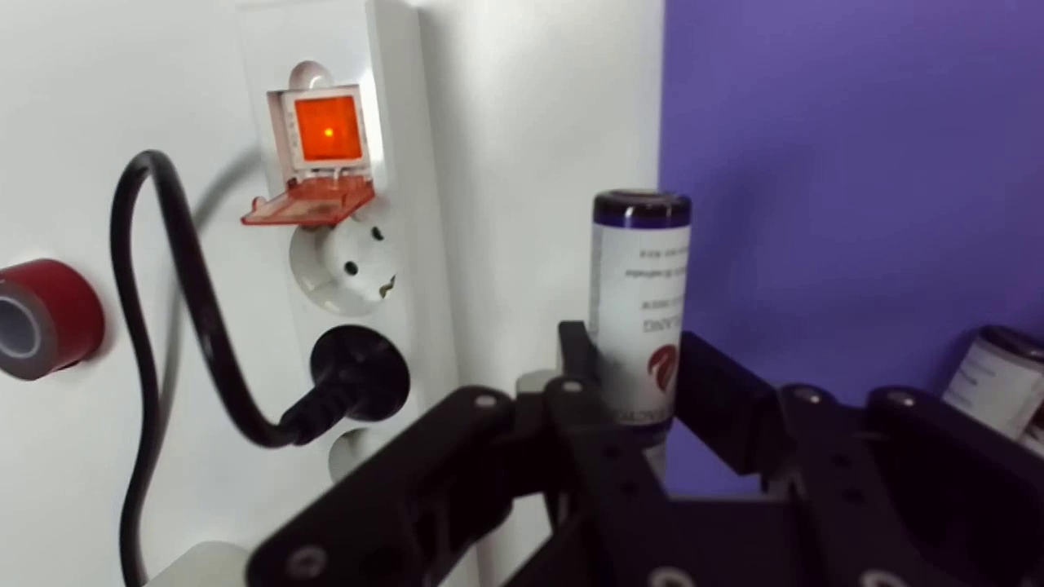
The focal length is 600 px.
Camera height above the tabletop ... 0.227 meters.
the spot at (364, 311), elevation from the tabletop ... 0.038 meters.
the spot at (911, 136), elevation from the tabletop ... 0.000 meters.
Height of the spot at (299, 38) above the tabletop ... 0.040 meters.
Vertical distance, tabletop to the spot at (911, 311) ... 0.000 meters.
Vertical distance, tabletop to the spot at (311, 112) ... 0.036 meters.
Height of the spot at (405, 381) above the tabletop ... 0.041 meters.
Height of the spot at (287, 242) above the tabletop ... 0.040 meters.
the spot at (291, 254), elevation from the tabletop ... 0.040 meters.
